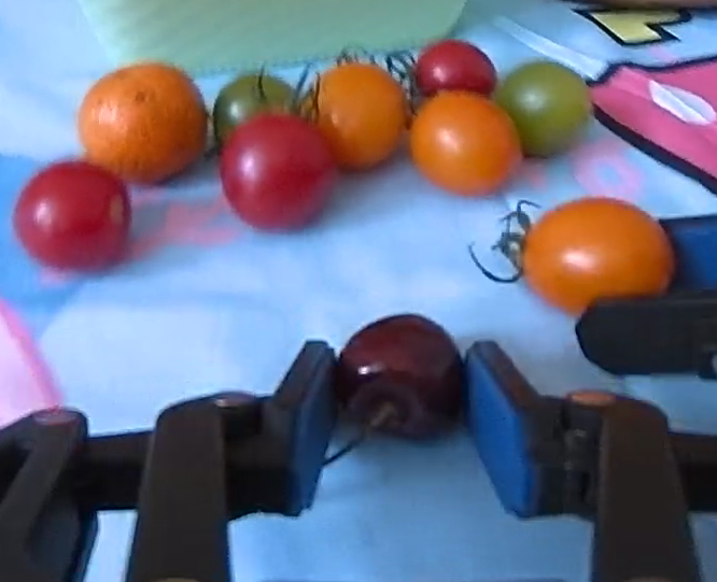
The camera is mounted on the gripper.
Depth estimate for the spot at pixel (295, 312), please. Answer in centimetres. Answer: 18.7 cm
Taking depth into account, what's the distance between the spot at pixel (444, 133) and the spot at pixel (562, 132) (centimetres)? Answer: 3.9 cm
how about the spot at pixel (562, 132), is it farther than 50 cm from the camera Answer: no
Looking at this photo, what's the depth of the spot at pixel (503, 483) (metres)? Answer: 0.125 m
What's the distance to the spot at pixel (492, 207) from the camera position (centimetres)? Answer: 21.5 cm
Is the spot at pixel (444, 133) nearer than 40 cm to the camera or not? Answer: yes
